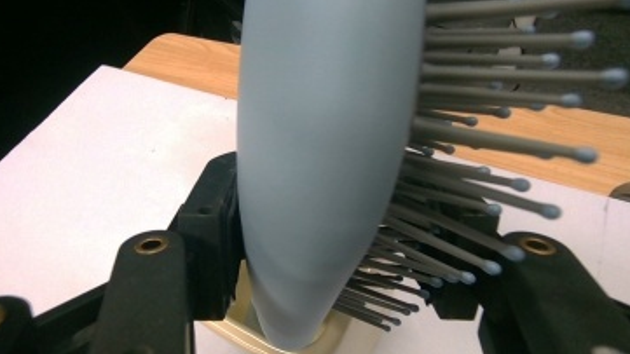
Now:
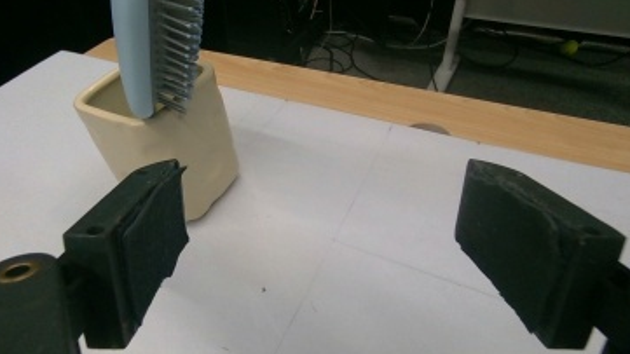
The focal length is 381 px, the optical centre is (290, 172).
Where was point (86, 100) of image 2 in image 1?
hidden
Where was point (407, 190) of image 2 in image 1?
out of view
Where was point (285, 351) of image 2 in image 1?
out of view
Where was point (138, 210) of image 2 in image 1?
on the gripper
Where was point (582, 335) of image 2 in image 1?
on the gripper
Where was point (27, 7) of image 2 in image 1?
out of view
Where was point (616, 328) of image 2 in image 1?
on the gripper
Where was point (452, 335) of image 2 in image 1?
out of view
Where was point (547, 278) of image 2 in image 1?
on the gripper
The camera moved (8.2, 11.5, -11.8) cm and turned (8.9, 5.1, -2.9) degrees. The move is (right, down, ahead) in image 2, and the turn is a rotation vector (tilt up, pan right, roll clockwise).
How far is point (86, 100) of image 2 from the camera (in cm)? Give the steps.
Match in image 1: hidden, so can't triangulate
Depth ≈ 26.6 cm
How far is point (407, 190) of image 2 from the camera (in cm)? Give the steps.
Match in image 1: out of view, so can't triangulate
Depth ≈ 31.3 cm
